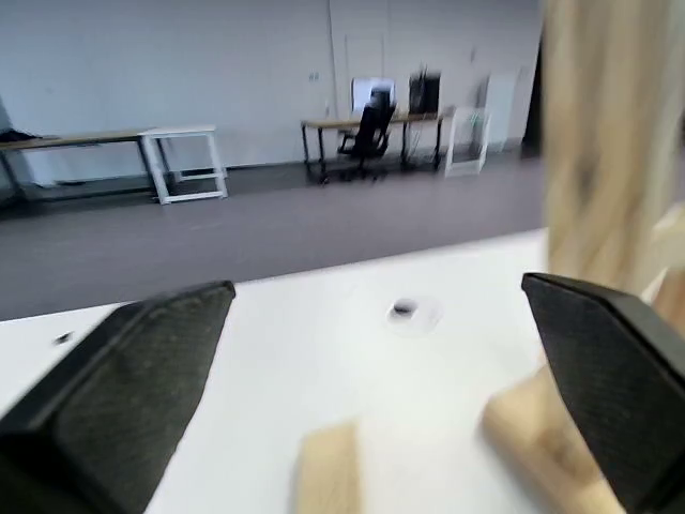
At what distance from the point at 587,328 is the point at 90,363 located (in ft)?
0.31

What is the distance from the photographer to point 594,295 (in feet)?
0.23

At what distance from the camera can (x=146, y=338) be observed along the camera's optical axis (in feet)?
0.20

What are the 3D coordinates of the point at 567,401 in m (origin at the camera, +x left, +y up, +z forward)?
(-0.052, -0.031, 0.080)

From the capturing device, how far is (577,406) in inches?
2.95

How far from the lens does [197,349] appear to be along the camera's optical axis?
0.08 metres

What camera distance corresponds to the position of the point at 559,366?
0.08 m

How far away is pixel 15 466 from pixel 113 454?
1.3 cm

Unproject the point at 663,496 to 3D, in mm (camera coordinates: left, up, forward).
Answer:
(-55, -39, 55)

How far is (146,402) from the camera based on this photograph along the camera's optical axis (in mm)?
61

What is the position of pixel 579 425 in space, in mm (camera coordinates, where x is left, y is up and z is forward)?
(-52, -35, 76)

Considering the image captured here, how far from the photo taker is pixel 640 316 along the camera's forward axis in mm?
63

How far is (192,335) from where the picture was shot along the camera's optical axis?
7.6 centimetres

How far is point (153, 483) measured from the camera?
0.208ft
